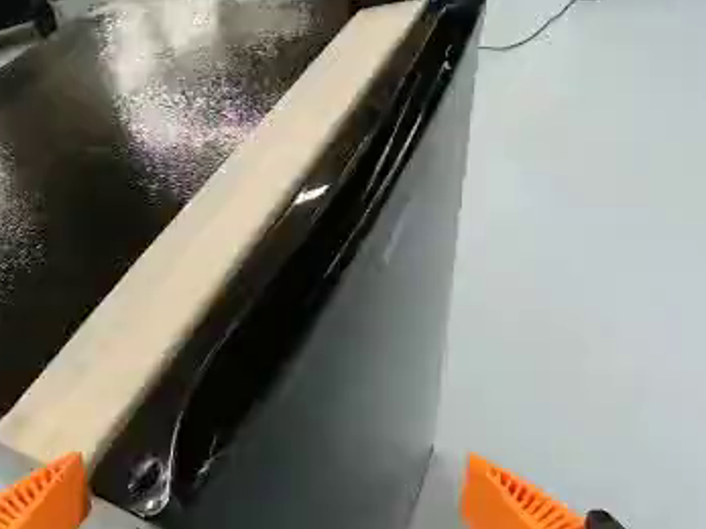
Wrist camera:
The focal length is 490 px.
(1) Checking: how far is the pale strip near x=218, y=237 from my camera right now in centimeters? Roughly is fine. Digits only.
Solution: 24
